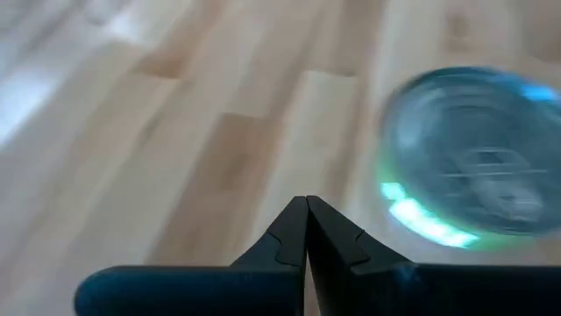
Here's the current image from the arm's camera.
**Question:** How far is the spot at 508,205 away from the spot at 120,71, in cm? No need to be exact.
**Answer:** 26

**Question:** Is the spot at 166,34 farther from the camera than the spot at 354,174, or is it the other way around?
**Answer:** spot at 166,34

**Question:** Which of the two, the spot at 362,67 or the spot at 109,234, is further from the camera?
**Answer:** spot at 362,67

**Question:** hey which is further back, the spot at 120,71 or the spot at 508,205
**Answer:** spot at 120,71

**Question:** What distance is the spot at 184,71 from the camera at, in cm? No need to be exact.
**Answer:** 20

